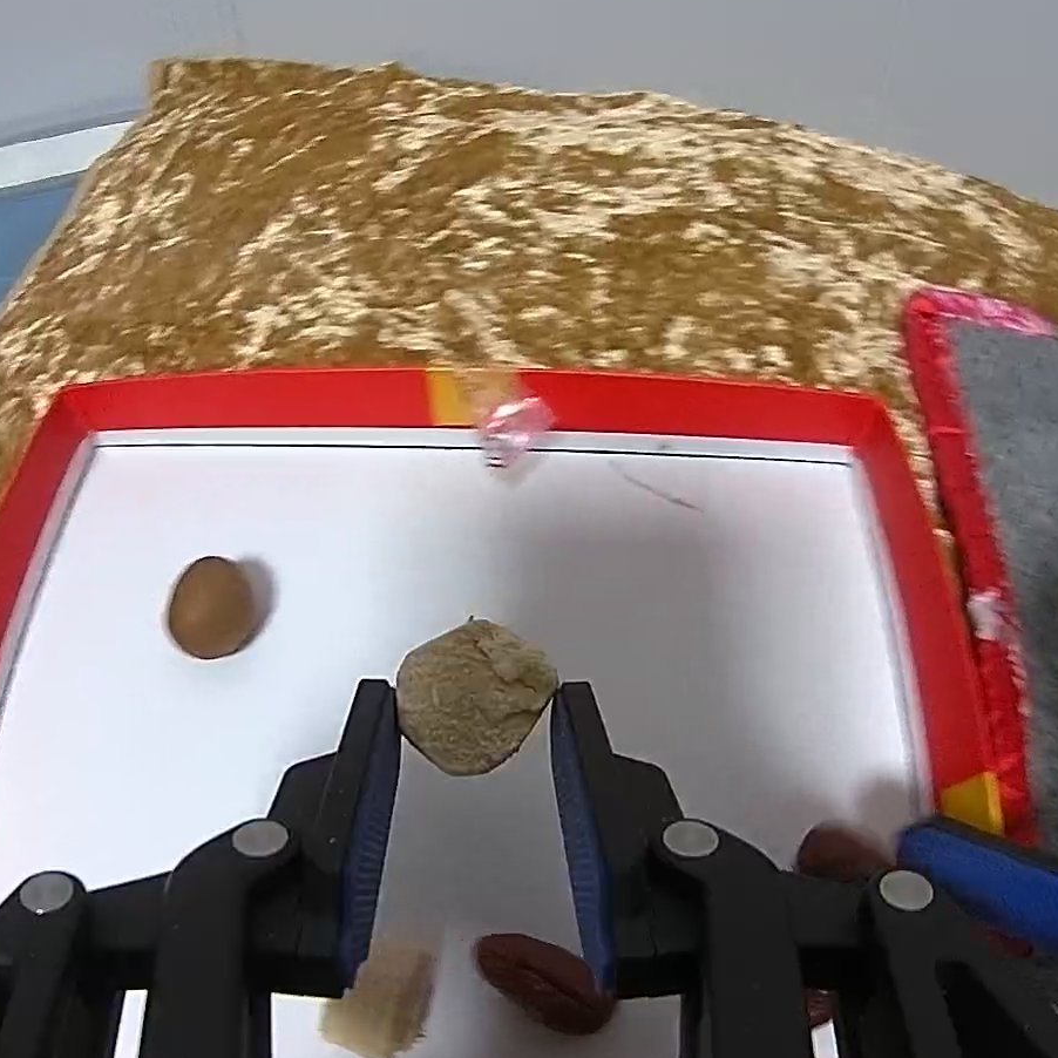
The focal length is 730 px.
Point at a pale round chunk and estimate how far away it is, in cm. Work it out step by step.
Pixel: (479, 686)
Endpoints: (424, 754), (512, 631)
Apparent size = sqrt((512 - 424)^2 + (754 - 631)^2) = 151 px
Real size: about 2.5 cm
Distance from the camera = focal length * real size / apparent size = 730 * 2.5 / 151 = 12.1 cm
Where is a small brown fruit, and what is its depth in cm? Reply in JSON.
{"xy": [550, 983], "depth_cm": 11.9}
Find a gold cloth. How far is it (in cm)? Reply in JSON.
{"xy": [277, 216], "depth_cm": 27.4}
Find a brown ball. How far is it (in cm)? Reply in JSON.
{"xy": [211, 618], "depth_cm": 16.6}
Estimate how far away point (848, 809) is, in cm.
14.8
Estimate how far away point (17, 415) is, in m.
0.235
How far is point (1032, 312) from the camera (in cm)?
22.3
